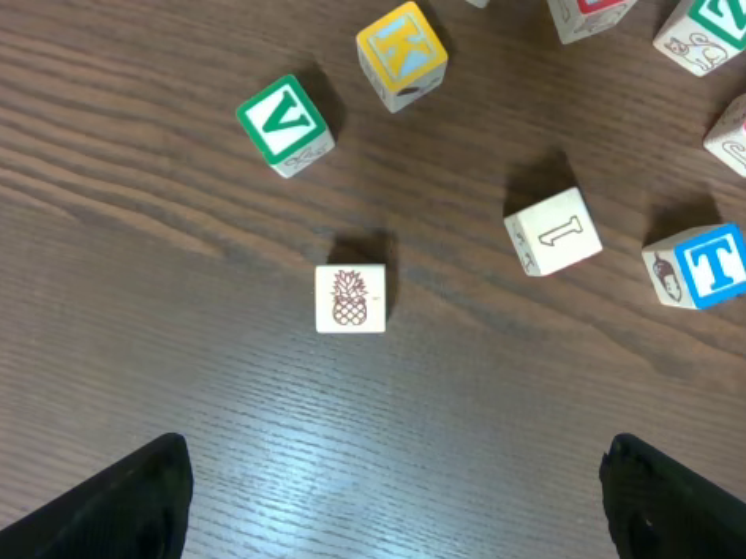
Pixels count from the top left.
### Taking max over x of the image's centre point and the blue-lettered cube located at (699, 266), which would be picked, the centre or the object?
the object

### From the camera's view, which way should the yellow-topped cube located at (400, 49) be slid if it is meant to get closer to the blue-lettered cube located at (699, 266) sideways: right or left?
right

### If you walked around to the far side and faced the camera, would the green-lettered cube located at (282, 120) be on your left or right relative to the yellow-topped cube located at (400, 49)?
right

